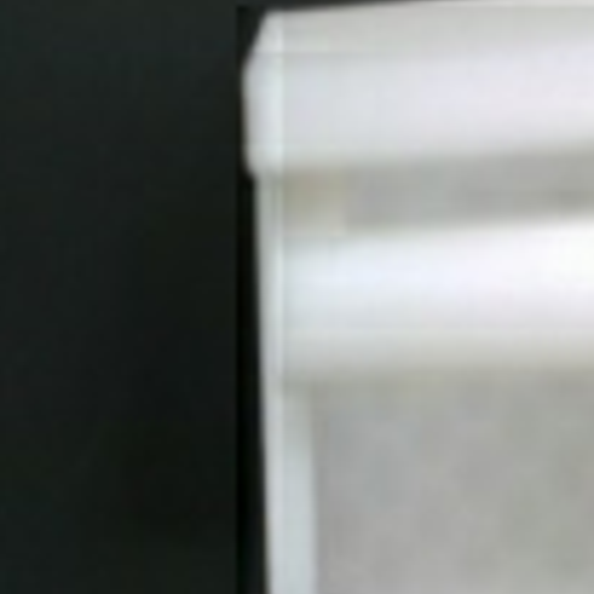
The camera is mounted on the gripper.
Camera distance of pixel <20, 429>? No need to be exact.
=> 121 mm.
Camera distance of pixel <377, 458>? No need to be exact.
=> 119 mm.
Estimate the distance that separates pixel <377, 458> and pixel <118, 233>. No need to be exact.
=> 38 mm.
Depth to pixel <118, 233>, please. No need to be exact.
=> 118 mm.
Report the point-to-point distance between pixel <43, 366> and pixel <216, 337>. No need to be exact.
=> 23 mm.
Is pixel <95, 406> less than 160 mm out from the lens? Reply YES or NO.
=> YES.
i need the depth for pixel <216, 337>
No need to be exact.
=> 120 mm.
How far off is pixel <95, 406> from pixel <20, 429>? No need to be exact.
=> 10 mm.
